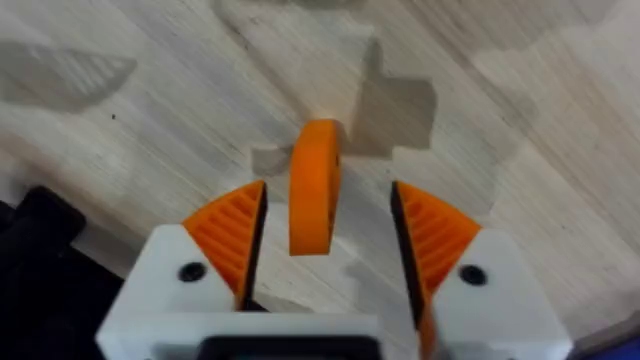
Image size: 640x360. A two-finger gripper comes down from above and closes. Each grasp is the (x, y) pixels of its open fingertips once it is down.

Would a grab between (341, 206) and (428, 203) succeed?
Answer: No

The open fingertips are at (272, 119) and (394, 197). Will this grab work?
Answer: No

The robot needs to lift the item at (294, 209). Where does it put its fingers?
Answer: [[275, 188], [356, 187]]

